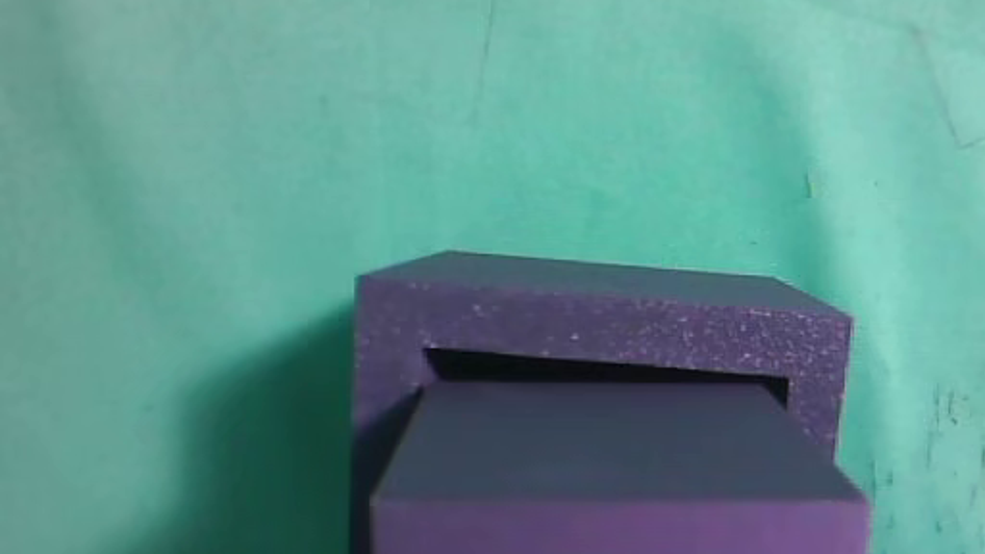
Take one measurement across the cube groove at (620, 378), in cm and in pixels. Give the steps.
True size: about 6.0 cm
Edge pixels: (432, 364), (787, 391)
Size in pixels = sqrt((787 - 432)^2 + (391 - 364)^2) = 356 px
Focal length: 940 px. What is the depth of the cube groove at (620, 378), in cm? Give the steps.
Distance = focal length * true size / size in pixels = 940 * 6.0 / 356 = 15.8 cm
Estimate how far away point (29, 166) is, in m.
0.23
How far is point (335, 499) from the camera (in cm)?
24.2
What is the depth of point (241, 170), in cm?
22.9
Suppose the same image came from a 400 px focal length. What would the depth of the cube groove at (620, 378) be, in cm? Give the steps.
Distance = focal length * true size / size in pixels = 400 * 6.0 / 356 = 6.7 cm
